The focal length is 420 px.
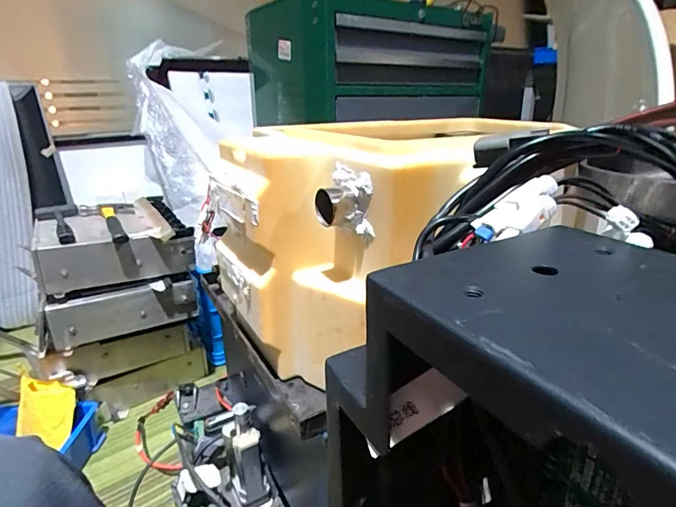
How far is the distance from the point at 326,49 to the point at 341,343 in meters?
0.93

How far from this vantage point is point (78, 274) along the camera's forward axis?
0.74m

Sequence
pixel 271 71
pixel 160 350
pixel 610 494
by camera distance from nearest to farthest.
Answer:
1. pixel 610 494
2. pixel 160 350
3. pixel 271 71

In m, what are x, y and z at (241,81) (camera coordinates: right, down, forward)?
(-0.380, -0.681, 1.652)

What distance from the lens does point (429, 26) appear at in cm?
138.6

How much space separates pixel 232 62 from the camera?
1700mm

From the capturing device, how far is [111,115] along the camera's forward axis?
1879 mm

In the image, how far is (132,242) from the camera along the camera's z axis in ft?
2.56

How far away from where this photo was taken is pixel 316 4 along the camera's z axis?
3.433 feet

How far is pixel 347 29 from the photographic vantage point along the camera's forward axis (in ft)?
3.93

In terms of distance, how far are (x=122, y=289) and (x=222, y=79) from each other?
1.17 metres

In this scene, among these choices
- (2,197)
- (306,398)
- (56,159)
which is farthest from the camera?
(56,159)

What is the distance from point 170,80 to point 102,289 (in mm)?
1127

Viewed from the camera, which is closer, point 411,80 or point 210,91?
point 411,80

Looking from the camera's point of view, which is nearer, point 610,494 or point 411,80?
point 610,494

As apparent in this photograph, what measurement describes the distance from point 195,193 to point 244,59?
61.5 centimetres

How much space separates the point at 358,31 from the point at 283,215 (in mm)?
1004

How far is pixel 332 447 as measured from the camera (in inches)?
5.95

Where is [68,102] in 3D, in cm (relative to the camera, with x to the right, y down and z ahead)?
(-128.3, -72.0, 199.1)

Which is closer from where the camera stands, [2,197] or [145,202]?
[145,202]

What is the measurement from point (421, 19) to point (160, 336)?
1.32 m

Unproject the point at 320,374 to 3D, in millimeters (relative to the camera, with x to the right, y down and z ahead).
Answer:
(-16, 116, 397)

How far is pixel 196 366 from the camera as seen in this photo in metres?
0.98
